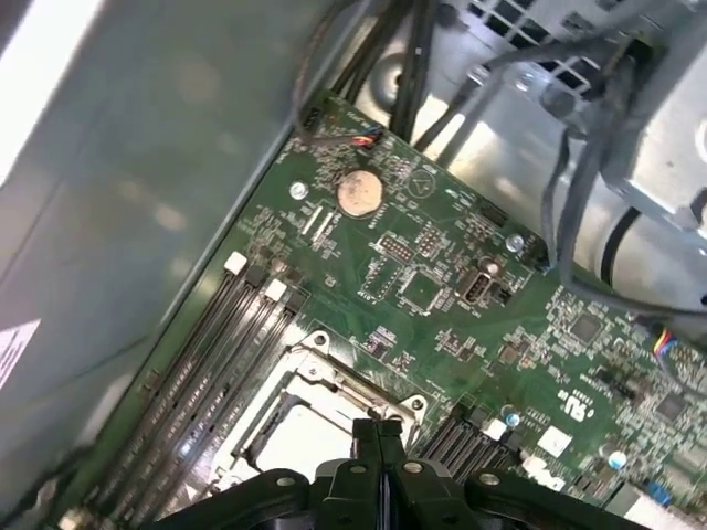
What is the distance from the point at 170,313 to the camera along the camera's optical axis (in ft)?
0.66

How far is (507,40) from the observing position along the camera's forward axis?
19.2cm

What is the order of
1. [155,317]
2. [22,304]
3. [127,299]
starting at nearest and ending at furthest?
[22,304] < [127,299] < [155,317]

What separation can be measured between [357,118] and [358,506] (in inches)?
6.10

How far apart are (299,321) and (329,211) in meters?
0.05

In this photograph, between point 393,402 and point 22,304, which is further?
point 393,402

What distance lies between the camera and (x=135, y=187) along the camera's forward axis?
0.10 m

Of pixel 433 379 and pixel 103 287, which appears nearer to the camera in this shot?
pixel 103 287

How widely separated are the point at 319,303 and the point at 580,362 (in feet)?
0.41

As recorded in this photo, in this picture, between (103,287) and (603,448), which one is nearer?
(103,287)

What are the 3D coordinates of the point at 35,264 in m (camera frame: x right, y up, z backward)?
(-0.062, 0.001, -0.086)

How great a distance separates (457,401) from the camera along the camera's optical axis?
20.9 cm

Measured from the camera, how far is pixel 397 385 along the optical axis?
0.684 ft

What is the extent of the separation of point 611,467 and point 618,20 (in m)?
0.19

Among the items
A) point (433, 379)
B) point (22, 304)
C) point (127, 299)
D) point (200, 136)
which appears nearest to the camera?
point (22, 304)

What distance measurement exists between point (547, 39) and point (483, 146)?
0.05 m

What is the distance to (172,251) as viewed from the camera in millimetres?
157

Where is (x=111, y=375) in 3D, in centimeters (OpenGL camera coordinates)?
(-9.8, -4.3, -17.8)

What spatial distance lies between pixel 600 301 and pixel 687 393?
6.8 centimetres

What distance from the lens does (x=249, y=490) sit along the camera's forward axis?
3.80 inches

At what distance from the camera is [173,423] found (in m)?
0.21

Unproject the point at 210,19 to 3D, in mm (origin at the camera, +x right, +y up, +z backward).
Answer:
(-28, 50, -86)

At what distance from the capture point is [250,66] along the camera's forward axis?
121mm
